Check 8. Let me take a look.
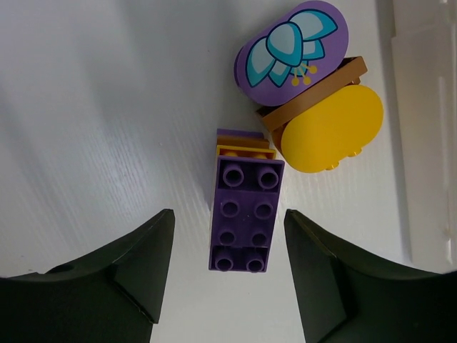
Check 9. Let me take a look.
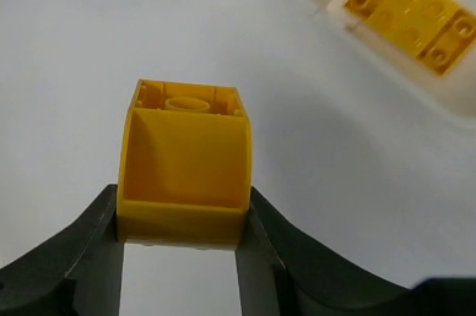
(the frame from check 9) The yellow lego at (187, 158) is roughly 32mm across.
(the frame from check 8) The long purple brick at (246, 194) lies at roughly 132mm from the camera.
